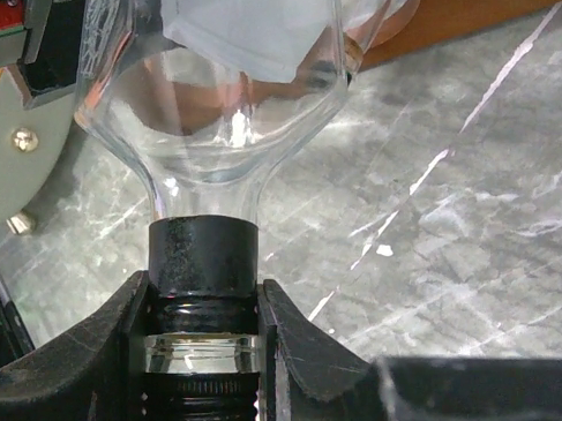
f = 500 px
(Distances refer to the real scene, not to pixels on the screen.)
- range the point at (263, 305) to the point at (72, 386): 6.3 cm
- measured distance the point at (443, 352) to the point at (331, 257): 7.9 cm
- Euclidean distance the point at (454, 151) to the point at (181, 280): 20.1 cm
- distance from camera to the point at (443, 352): 25.2 cm
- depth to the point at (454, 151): 27.8 cm
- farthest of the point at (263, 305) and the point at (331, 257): the point at (331, 257)
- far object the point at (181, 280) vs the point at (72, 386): the point at (181, 280)
